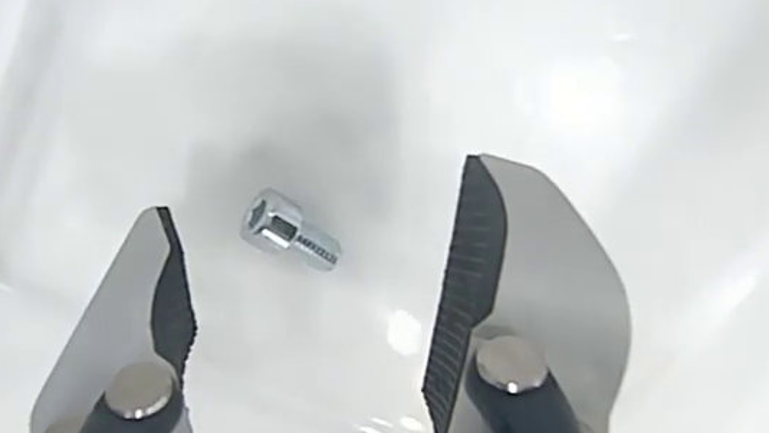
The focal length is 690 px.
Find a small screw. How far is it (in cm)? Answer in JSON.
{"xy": [278, 228], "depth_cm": 14.9}
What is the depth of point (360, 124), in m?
0.146
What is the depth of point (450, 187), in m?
0.153
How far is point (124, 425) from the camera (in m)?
0.077
